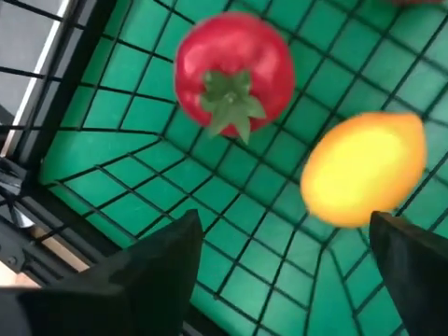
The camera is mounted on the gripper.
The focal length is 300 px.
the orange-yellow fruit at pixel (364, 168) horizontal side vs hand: right
